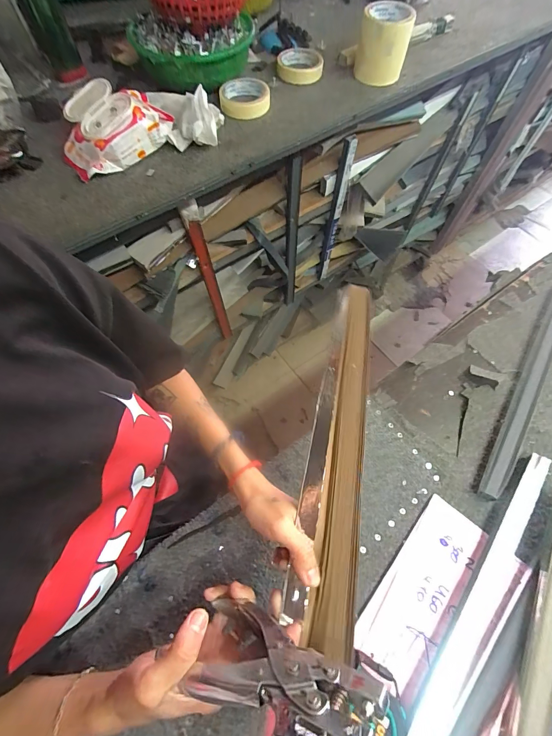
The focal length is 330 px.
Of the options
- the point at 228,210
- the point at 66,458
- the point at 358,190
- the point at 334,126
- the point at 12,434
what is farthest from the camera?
the point at 358,190

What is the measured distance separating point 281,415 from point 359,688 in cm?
126.0

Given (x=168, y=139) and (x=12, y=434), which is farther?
(x=168, y=139)

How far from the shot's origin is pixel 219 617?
11.82 inches

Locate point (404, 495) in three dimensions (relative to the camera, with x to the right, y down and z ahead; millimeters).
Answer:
(166, 165, 434)

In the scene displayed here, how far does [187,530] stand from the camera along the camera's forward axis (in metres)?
0.412

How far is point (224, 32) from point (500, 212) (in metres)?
1.916

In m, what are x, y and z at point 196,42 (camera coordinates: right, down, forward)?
(-0.132, -0.540, 0.555)

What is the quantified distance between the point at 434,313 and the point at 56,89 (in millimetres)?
1625

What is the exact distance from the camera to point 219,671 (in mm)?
228

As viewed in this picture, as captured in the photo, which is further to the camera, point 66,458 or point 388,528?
point 388,528

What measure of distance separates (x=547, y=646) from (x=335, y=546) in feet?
0.846

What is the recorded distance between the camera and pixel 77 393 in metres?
0.233

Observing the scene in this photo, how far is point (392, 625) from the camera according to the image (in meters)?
0.367

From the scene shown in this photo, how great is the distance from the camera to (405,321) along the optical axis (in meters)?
1.658

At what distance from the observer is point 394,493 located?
0.435 meters

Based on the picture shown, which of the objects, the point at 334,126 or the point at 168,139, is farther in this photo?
the point at 334,126

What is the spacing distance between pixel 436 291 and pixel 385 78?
1266mm

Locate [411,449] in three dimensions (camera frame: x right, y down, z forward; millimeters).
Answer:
(187, 112, 460)

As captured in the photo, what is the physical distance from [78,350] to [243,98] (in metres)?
0.619

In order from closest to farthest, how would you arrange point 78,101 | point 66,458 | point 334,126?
point 66,458
point 78,101
point 334,126

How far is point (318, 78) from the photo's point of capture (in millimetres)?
654

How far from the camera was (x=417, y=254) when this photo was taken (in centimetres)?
165.3
